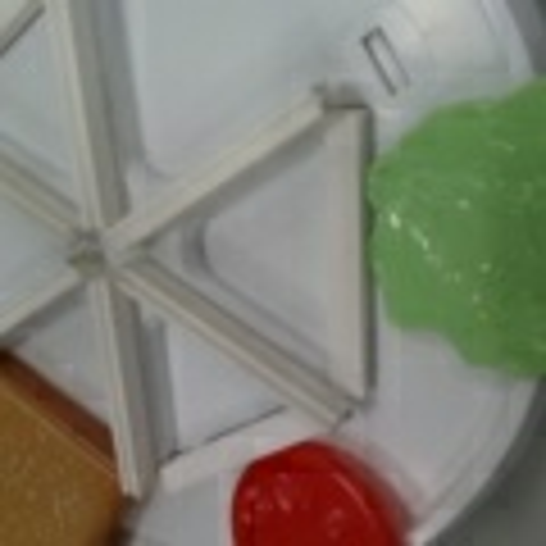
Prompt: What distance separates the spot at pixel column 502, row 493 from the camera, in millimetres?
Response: 211 millimetres

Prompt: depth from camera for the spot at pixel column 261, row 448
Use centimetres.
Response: 22.6 centimetres

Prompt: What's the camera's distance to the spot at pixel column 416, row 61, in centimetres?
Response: 17.4 centimetres

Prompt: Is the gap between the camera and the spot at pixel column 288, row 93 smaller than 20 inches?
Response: yes

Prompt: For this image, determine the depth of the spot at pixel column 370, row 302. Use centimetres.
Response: 19.9 centimetres

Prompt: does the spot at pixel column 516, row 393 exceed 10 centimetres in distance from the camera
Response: yes

